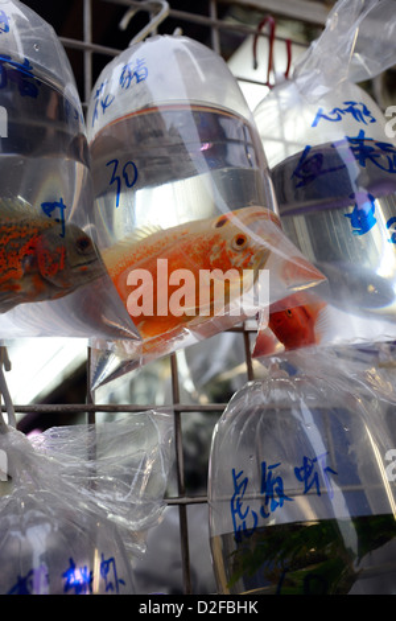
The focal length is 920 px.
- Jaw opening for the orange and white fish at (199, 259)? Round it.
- The orange and white fish at (199, 259) is approximately 7cm in width.
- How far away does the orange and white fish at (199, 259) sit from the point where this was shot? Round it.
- The picture puts the orange and white fish at (199, 259) at a depth of 70cm.
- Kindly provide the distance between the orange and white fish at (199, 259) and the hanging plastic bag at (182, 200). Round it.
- In the real scene, the orange and white fish at (199, 259) and the hanging plastic bag at (182, 200) are separated by 5cm, point to point.
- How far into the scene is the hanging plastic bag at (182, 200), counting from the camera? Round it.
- Measured from the camera, the hanging plastic bag at (182, 200) is 70cm away.
